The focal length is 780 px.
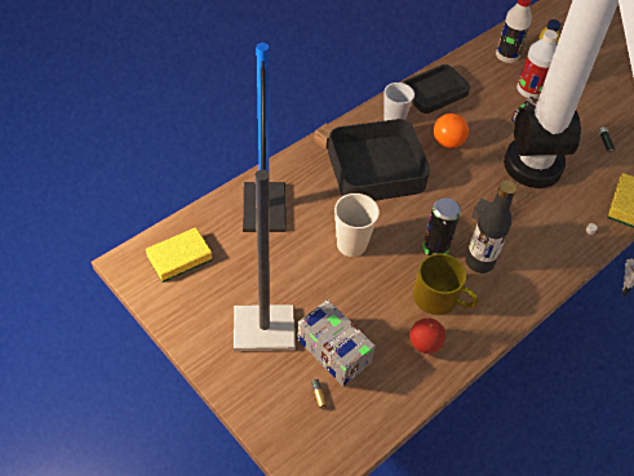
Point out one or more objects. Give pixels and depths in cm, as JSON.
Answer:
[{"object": "tray", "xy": [437, 88], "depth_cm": 182.5}, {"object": "bottle", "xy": [491, 230], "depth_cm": 141.3}, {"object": "sponge", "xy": [178, 254], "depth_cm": 148.1}]

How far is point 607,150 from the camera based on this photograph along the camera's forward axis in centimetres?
172.5

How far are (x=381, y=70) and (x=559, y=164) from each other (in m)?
1.217

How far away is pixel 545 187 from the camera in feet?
5.437

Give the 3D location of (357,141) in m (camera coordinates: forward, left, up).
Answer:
(1.712, -0.089, 0.213)

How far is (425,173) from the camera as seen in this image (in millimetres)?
1637

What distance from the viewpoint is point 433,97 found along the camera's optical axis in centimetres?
180.7

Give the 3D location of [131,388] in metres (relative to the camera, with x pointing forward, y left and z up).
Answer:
(2.002, 0.470, -0.383)

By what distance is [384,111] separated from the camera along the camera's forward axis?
1732 mm

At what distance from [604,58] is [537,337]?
2.521 feet

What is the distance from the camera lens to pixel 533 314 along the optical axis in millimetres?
1473

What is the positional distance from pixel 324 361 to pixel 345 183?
0.392 m

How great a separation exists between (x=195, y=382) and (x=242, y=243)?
306 millimetres

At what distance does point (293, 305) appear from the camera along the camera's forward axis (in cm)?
144.6

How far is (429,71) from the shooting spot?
1.833 metres
